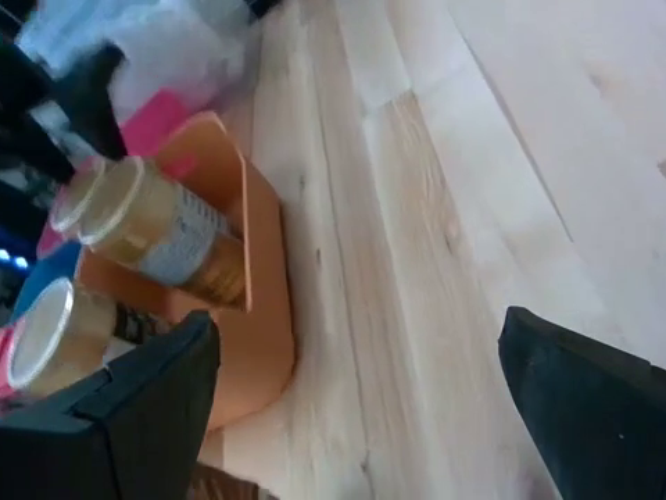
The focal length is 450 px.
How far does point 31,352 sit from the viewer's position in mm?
225

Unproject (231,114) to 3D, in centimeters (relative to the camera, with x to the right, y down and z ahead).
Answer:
(-11.1, -14.7, 48.5)

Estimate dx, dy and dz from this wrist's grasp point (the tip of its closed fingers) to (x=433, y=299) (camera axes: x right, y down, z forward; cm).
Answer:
(4.6, 0.6, 12.7)

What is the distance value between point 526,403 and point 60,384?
8.61 inches

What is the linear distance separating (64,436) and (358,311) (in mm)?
216

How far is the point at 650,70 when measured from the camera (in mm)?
227

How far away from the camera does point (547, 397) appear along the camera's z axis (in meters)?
0.087

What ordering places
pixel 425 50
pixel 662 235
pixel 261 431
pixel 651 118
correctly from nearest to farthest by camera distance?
1. pixel 662 235
2. pixel 651 118
3. pixel 261 431
4. pixel 425 50

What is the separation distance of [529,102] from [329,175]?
0.462ft

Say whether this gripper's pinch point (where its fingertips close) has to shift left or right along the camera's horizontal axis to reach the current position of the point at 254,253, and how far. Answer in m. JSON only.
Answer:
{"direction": "left", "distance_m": 0.053}

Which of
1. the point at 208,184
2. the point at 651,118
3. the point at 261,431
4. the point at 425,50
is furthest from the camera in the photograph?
the point at 208,184

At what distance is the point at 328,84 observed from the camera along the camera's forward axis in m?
0.399

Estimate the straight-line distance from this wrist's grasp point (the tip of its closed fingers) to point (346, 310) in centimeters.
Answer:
15.8

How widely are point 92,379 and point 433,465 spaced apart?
0.556 ft

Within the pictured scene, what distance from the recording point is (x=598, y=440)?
7.4cm

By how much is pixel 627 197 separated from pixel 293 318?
19.1cm

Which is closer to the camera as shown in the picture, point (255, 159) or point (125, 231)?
point (125, 231)

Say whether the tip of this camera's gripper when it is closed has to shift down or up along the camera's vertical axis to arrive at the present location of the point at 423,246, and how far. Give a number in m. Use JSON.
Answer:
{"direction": "up", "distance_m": 0.022}

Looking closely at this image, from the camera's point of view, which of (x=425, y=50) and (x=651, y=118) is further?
(x=425, y=50)

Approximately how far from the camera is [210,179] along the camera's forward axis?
362 mm

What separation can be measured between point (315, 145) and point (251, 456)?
234mm

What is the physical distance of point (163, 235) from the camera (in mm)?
252

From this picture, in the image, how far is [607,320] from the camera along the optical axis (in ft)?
0.607

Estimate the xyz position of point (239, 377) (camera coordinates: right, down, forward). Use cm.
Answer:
(-4.9, 6.5, 22.9)

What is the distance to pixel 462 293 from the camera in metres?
0.228

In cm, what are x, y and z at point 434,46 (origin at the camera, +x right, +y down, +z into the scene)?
(7.5, -15.1, 33.5)

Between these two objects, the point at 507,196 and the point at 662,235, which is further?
the point at 507,196
